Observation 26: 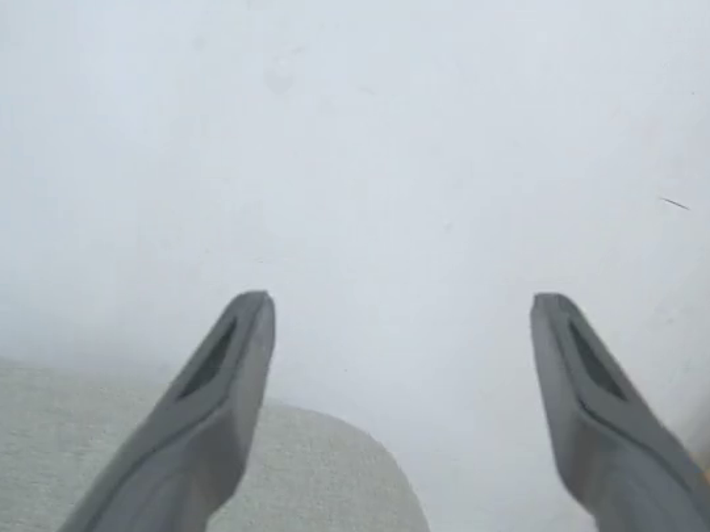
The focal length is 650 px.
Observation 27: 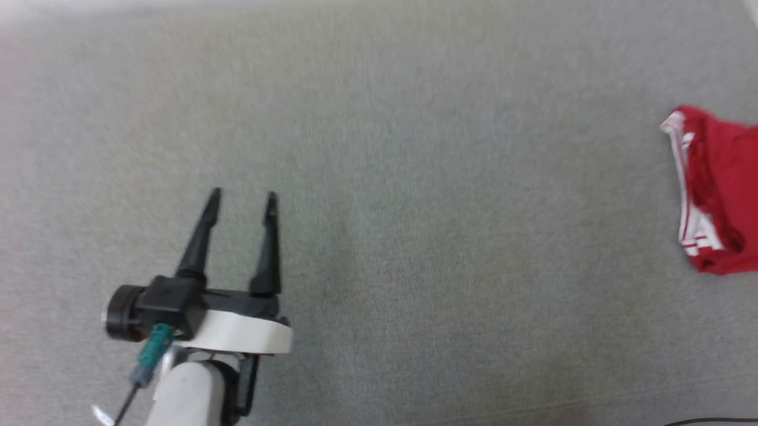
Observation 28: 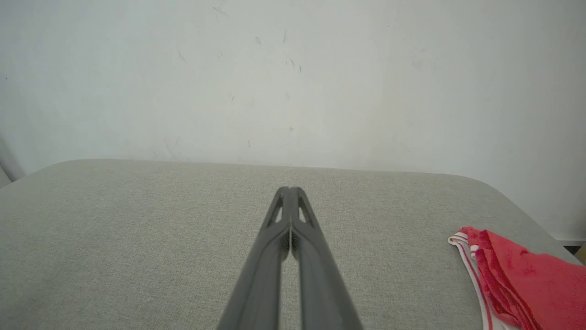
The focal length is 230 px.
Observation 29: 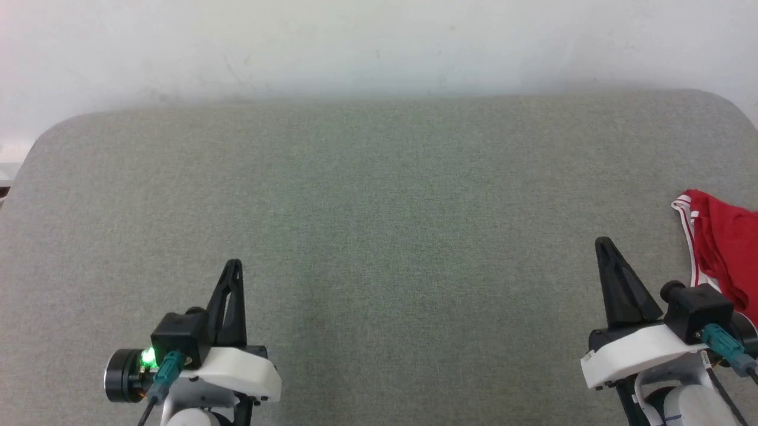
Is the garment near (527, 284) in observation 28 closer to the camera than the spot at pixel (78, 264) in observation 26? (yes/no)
Yes.
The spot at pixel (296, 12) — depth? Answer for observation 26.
445mm.
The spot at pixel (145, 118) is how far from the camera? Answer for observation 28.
648mm.
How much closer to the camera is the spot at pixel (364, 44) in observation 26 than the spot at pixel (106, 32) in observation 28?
76mm.
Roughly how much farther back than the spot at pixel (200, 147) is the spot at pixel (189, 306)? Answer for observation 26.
78mm.
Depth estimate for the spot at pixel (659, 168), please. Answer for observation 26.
550mm.
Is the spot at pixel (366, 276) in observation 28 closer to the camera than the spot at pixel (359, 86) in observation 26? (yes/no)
Yes.
